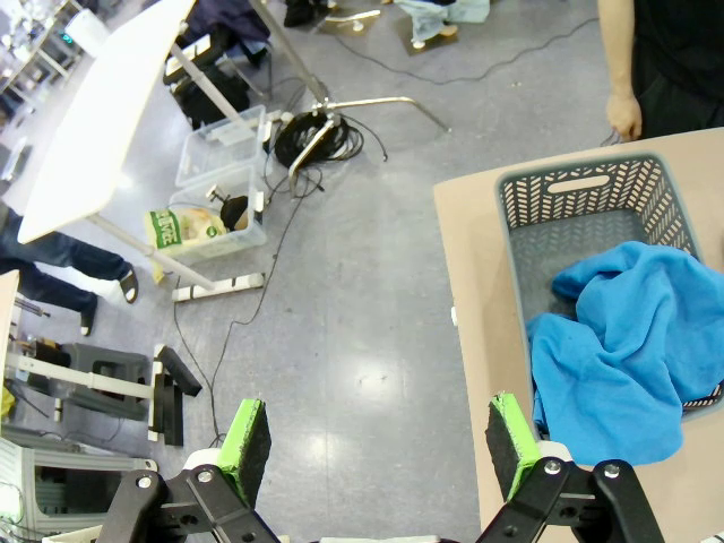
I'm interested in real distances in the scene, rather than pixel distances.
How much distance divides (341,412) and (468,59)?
1703 millimetres

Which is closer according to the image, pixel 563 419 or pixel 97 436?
pixel 563 419

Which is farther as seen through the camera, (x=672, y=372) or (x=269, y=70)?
(x=269, y=70)

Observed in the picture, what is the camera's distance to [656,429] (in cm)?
27.2

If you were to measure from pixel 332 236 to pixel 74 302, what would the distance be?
158.5 centimetres

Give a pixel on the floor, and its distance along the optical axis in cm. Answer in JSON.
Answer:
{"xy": [362, 339], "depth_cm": 148.4}

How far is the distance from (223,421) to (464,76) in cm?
188.3

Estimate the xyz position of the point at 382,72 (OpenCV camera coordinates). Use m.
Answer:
(0.101, -1.027, 1.939)

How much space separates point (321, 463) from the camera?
1367 millimetres

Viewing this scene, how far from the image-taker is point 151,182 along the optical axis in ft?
7.78

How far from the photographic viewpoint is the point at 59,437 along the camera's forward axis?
1.77 metres

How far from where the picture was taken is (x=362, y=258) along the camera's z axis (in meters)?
1.60

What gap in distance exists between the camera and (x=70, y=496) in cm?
141.5

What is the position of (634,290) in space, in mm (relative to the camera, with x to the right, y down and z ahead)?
(234, 15, 301)

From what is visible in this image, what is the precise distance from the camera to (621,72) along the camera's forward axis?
23.65 inches

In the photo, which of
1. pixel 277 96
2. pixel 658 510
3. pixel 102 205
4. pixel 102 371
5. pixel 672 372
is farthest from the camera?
pixel 277 96

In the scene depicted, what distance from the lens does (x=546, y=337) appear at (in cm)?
36.6

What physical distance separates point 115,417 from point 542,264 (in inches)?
83.12
